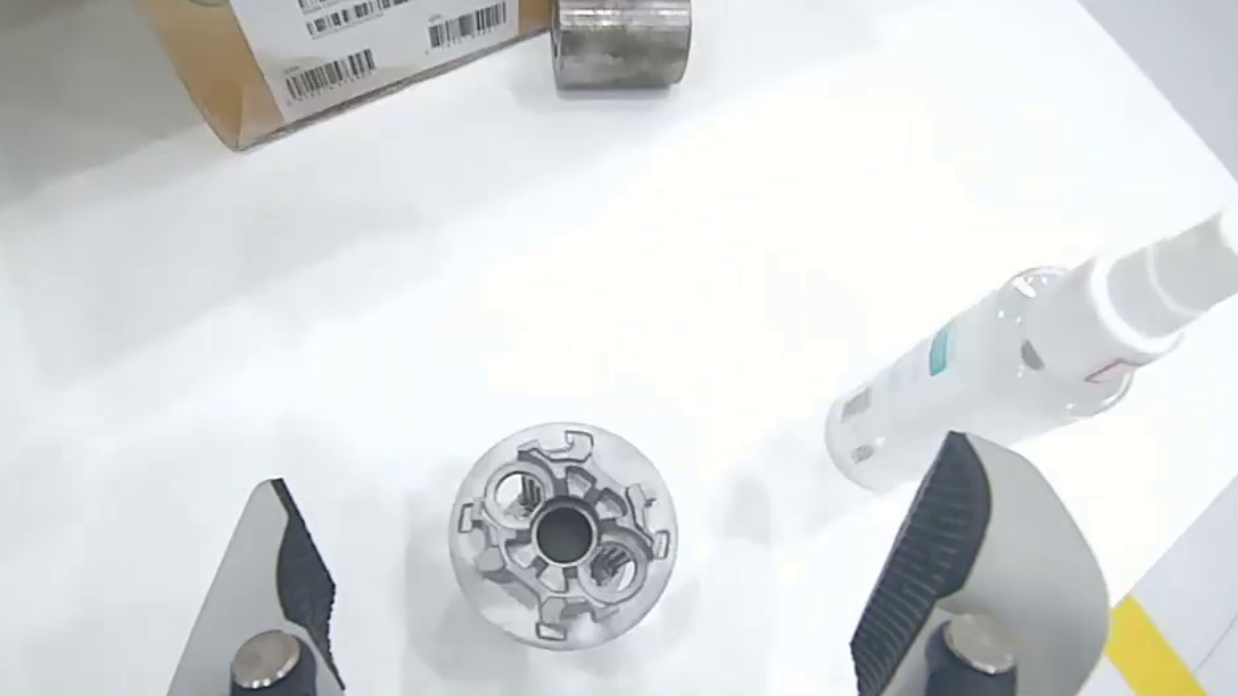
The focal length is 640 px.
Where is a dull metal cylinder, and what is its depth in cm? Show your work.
Pixel: (620, 36)
Endpoints: (551, 35), (691, 35)
Span in pixels = 691 - 551 = 140 px
Real span ≈ 5.4 cm
Depth = focal length × real span / span in pixels = 640 × 5.4 / 140 = 24.7 cm
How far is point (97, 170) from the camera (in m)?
0.225
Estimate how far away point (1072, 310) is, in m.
0.134
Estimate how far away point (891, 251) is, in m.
0.260
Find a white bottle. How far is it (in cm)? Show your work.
Pixel: (999, 365)
Endpoints: (1019, 274), (1072, 422)
Span in pixels = √((1072 - 1019)² + (422 - 274)²) = 157 px
Real span ≈ 3.8 cm
Depth = focal length × real span / span in pixels = 640 × 3.8 / 157 = 15.5 cm
